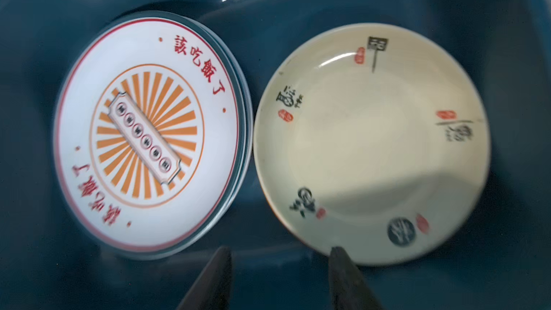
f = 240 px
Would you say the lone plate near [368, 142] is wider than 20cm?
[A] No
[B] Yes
A
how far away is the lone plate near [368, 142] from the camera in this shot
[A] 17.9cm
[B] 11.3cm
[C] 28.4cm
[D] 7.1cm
A
